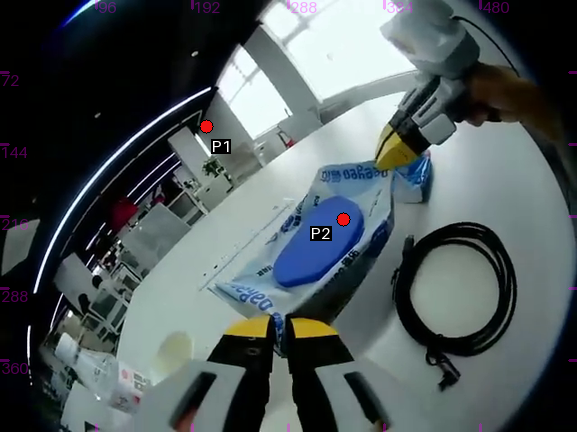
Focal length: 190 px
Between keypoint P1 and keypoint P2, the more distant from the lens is keypoint P1.
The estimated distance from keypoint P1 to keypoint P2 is 6.66 m.
